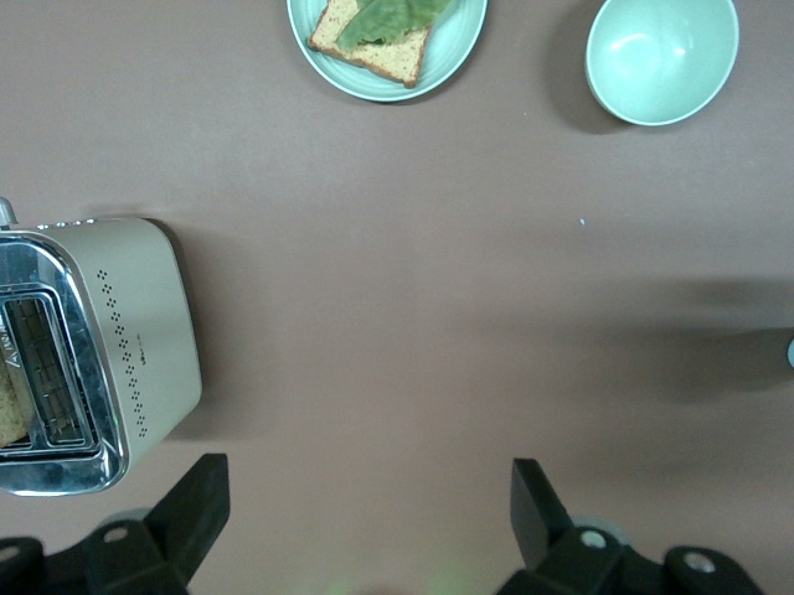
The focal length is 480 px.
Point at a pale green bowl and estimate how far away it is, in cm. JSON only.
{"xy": [660, 56], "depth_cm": 48.1}
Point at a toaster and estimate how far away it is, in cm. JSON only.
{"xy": [125, 348], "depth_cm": 45.3}
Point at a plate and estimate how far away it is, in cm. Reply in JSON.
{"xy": [462, 37], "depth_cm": 48.8}
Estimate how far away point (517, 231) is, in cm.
54.3
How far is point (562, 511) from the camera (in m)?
0.118
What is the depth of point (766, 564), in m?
0.631
